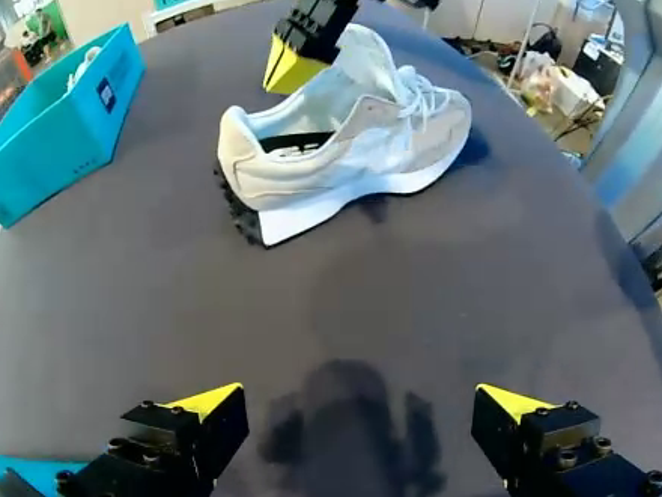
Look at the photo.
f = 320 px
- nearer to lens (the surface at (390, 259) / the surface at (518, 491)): surface at (518, 491)
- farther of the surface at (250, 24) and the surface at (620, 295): surface at (250, 24)
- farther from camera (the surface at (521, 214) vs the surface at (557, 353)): surface at (521, 214)
